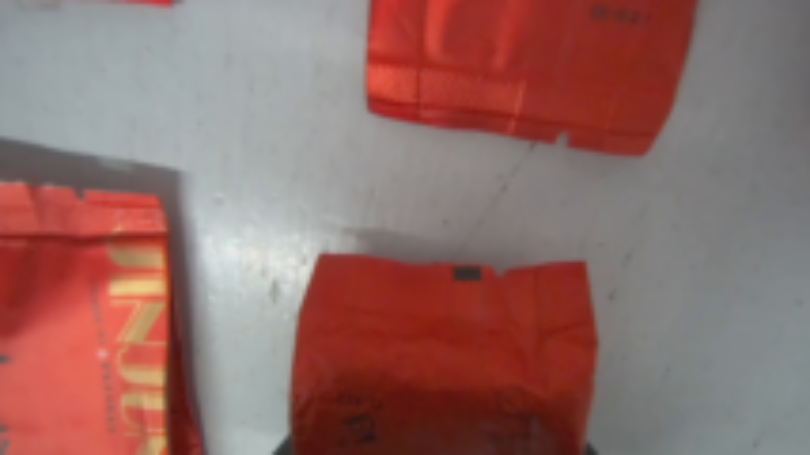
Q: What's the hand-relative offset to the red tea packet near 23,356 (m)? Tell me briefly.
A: It's 0.085 m to the left, 0.027 m up and 0.005 m back.
